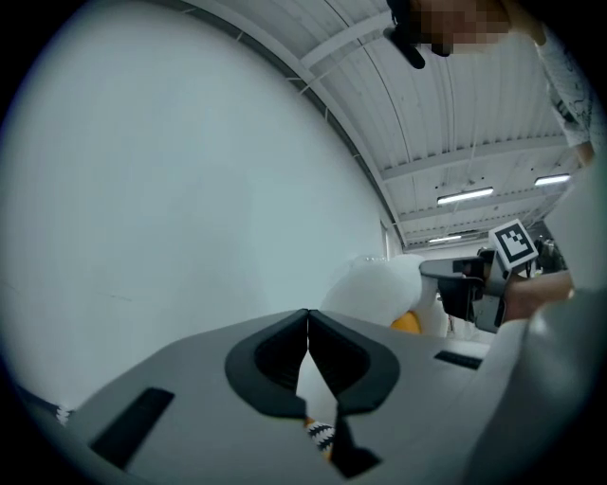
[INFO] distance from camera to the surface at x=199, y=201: 363 mm
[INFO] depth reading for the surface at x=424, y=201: 2607 mm
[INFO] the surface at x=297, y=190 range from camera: 716 mm
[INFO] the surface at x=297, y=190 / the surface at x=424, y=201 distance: 3351 mm
